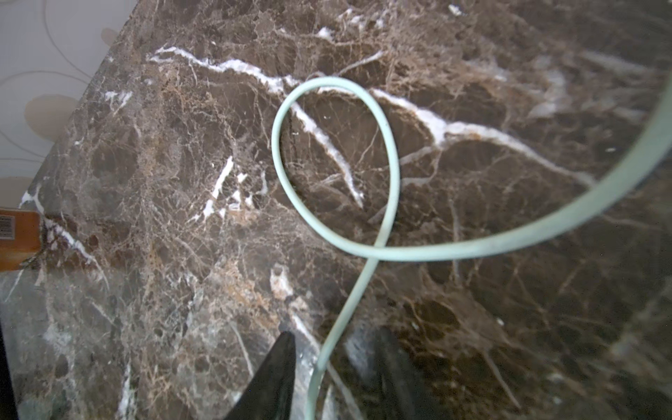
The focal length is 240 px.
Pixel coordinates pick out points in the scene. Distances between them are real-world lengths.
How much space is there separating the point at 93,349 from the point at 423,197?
23.8 centimetres

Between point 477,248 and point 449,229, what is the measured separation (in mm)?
12

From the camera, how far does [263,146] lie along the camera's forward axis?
14.1 cm

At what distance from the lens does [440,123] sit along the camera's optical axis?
10.6cm

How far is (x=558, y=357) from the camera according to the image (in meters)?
0.078

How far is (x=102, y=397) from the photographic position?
0.153m

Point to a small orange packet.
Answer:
(18, 240)

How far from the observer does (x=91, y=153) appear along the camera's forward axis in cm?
21.4

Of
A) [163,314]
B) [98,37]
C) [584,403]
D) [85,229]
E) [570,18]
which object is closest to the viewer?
[584,403]

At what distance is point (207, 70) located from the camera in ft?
0.568

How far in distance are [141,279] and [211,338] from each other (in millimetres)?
73

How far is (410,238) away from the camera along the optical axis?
0.334ft

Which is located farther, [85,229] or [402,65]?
[85,229]

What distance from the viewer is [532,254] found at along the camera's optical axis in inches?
3.37

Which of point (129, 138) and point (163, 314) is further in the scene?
point (129, 138)

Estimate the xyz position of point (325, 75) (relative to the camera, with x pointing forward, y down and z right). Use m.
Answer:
(0.134, -0.070, -0.006)

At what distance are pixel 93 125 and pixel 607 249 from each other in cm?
35.9

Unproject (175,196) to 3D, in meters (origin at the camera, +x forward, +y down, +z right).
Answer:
(0.161, -0.007, -0.110)
